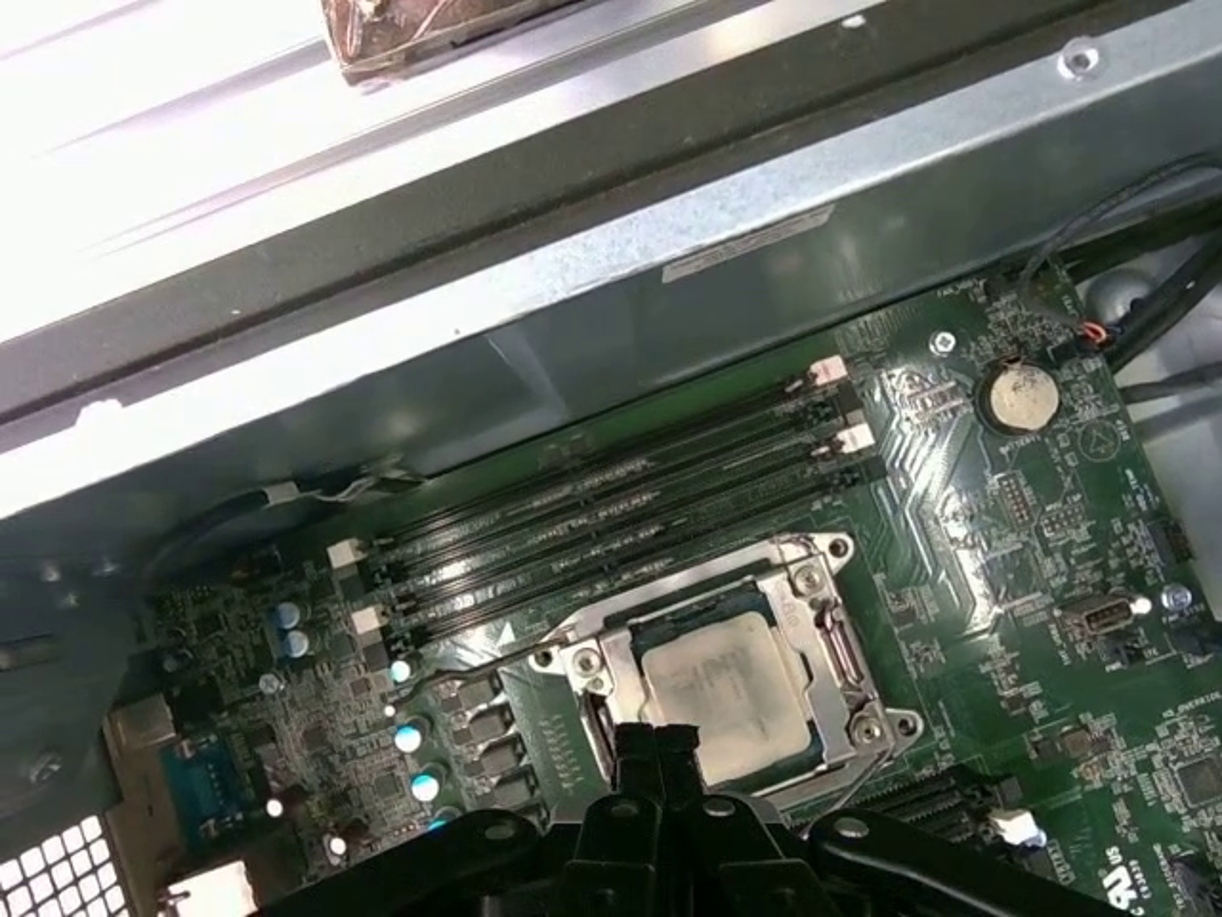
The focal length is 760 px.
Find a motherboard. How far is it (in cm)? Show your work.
Location: (881, 553)
Edge pixels: (163, 593), (1200, 593)
Size in the image = 1200 - 163 = 1037 px
Physical size ≈ 31.3 cm
Depth = focal length × physical size / size in the image = 760 × 31.3 / 1037 = 22.9 cm
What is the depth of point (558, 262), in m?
0.083
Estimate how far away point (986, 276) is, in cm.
22.7
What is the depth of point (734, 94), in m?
0.082
